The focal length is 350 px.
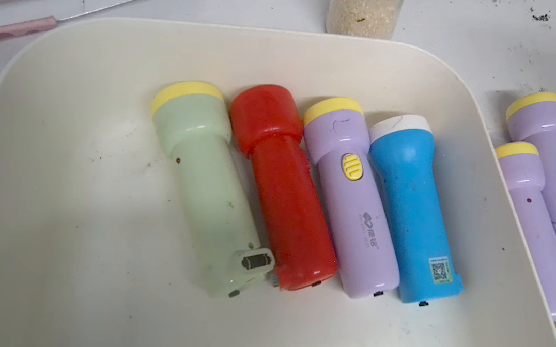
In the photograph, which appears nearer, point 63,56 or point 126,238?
point 63,56

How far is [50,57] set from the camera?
200mm

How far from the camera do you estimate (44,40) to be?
0.195 metres

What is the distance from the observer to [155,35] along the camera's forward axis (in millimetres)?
211

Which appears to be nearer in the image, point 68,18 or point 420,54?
point 420,54

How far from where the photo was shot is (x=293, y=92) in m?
0.248

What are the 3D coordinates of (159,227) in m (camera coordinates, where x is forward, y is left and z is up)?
(0.233, 0.071, -0.032)

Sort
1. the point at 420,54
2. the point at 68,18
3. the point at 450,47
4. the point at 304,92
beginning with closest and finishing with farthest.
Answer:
the point at 420,54 < the point at 304,92 < the point at 68,18 < the point at 450,47

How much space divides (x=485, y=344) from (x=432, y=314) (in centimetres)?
3.6

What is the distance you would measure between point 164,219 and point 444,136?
0.194 m

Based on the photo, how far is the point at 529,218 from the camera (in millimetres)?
219

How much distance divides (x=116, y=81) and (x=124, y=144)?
42mm

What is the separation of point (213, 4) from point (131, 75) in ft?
0.435

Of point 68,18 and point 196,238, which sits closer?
point 196,238

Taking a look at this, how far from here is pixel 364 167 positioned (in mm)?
219

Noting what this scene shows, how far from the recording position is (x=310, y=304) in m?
0.218

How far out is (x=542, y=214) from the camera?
0.722 feet

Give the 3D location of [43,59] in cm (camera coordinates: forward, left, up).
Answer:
(19.8, 11.3, 5.3)

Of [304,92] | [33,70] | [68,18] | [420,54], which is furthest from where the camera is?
[68,18]

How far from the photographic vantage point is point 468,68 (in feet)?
1.070

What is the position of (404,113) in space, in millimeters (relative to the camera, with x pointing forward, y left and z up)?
(254, -97, 43)

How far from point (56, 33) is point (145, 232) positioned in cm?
10.9

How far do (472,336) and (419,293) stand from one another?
0.154 feet
